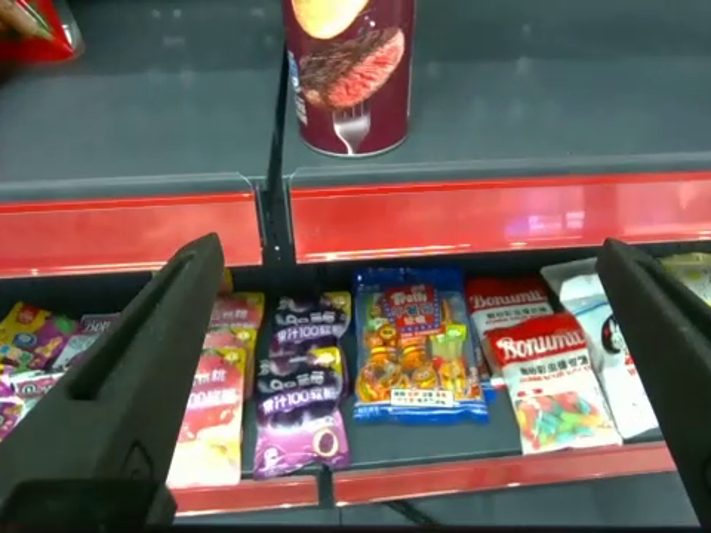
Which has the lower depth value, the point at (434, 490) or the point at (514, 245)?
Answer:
the point at (514, 245)
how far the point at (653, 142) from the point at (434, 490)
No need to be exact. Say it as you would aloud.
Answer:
forty-six centimetres
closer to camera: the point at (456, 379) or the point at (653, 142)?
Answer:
the point at (653, 142)
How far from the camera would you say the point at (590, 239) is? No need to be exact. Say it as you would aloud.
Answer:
twenty-seven centimetres
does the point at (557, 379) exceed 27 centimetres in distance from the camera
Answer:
yes
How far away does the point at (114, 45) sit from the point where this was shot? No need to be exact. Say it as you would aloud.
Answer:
forty centimetres
